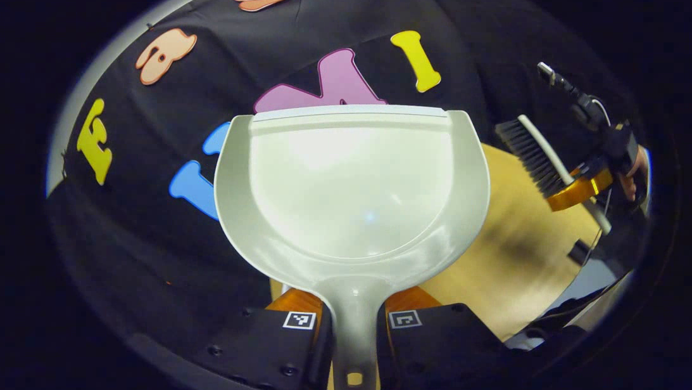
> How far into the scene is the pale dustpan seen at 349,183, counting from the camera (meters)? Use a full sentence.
Along the camera's viewing axis, the pale dustpan seen at 349,183 is 0.154 meters out.
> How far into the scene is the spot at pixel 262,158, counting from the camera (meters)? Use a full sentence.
Along the camera's viewing axis, the spot at pixel 262,158 is 0.159 meters out.
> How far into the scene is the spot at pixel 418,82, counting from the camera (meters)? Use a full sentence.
Along the camera's viewing axis, the spot at pixel 418,82 is 0.590 meters out.
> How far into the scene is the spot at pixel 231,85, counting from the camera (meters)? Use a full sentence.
Along the camera's viewing axis, the spot at pixel 231,85 is 0.518 meters out.
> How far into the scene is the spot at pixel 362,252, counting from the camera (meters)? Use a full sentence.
Along the camera's viewing axis, the spot at pixel 362,252 is 0.143 meters out.
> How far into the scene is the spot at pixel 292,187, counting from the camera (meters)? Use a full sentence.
Along the camera's viewing axis, the spot at pixel 292,187 is 0.155 meters out.
